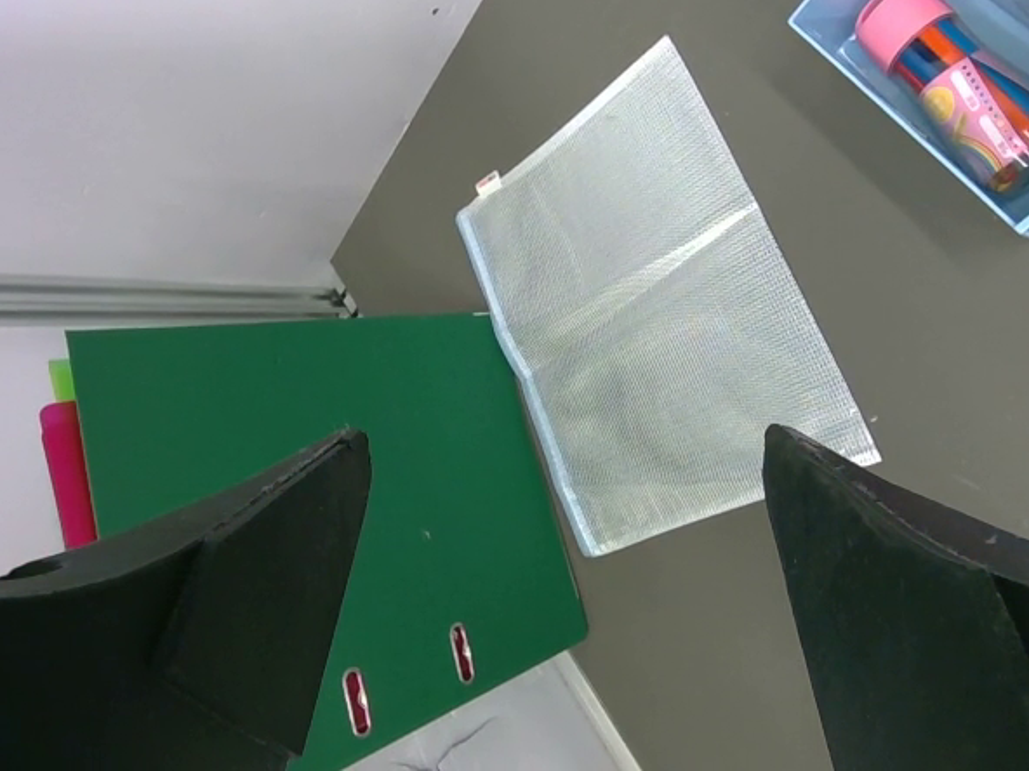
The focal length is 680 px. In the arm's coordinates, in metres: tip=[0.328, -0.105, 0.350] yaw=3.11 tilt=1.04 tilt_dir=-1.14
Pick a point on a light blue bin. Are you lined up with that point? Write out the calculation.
Light blue bin: at (1014, 23)
Spot straight below the gripper: (900, 392)
Offset right in the image ≈ 0.062 m
Offset up in the image ≈ 0.198 m
Image right, in the arm's axes = (cos(yaw), sin(yaw)) = (cos(3.11), sin(3.11)) = (-1.000, 0.032)
Image up, in the arm's axes = (-sin(yaw), cos(yaw)) = (-0.032, -1.000)
Move = offset right × image right + offset up × image up = 0.062 × (-1.000, 0.032) + 0.198 × (-0.032, -1.000) = (-0.068, -0.196) m
Target = tip + move = (0.328, -0.105) + (-0.068, -0.196) = (0.260, -0.301) m
Distance to move = √((-0.068)² + (-0.196)²) = 0.207 m
Lined up (within 0.02 m)? 0.207 ≥ 0.02, so no
